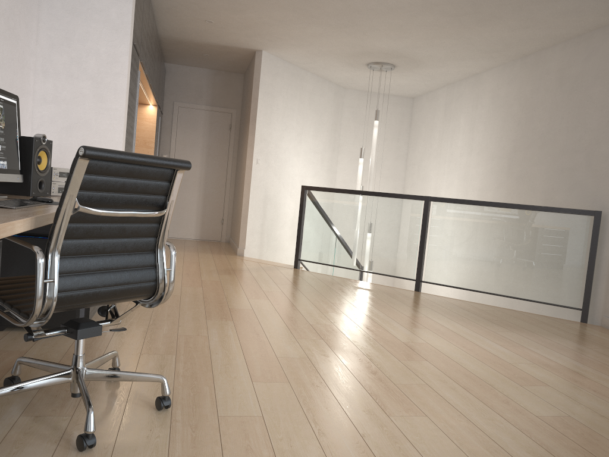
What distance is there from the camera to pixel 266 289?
4.85m

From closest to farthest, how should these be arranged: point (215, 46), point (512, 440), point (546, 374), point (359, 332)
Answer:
1. point (512, 440)
2. point (546, 374)
3. point (359, 332)
4. point (215, 46)

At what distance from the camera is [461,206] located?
5294mm

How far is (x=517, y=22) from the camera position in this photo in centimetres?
499

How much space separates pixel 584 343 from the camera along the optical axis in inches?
154

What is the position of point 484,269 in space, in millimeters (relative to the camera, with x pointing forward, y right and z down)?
(5171, 1770, 399)

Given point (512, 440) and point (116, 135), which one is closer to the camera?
point (512, 440)

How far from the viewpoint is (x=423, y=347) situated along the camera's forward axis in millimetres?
3379

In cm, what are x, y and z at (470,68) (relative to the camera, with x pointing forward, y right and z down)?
(674, 212, -205)

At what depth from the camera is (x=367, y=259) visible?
5.85 meters

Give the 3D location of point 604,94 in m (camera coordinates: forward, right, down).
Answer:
(4.80, 2.73, -1.22)

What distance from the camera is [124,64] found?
12.2 feet

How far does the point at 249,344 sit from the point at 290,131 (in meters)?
4.93

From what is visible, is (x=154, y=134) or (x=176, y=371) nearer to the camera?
(x=176, y=371)

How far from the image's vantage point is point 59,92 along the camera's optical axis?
143 inches

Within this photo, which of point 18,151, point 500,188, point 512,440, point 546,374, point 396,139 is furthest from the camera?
point 396,139

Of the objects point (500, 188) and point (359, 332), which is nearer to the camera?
point (359, 332)

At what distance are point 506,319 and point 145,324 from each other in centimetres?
300

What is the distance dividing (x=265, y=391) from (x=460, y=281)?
3399 mm

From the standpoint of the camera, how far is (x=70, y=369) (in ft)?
6.50

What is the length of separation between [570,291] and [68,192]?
4475 mm

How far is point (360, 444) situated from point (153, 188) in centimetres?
122

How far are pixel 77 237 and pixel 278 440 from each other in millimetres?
1018
